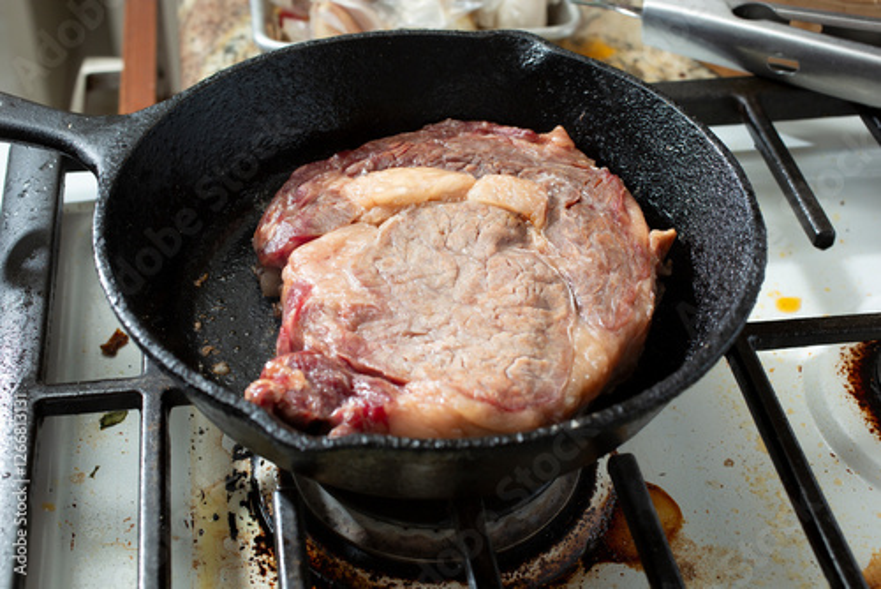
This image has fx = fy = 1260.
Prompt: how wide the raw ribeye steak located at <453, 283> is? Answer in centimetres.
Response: 12.8 cm wide.

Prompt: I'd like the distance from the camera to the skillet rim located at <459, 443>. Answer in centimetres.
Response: Depth: 42.2 cm.

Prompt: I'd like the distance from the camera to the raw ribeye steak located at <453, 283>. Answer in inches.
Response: Somewhere near 20.3 in.

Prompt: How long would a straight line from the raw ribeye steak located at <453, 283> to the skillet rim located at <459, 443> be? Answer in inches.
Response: About 4.3 in apart.

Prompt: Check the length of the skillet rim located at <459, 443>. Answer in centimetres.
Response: My estimate is 22.6 cm.

